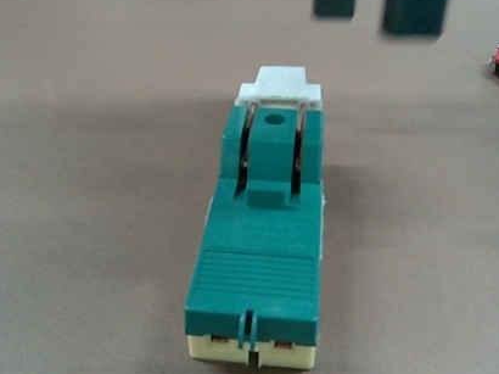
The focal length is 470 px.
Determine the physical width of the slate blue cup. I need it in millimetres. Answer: no slate blue cup in this image
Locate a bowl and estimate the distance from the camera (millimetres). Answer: not in view
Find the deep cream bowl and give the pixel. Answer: not visible
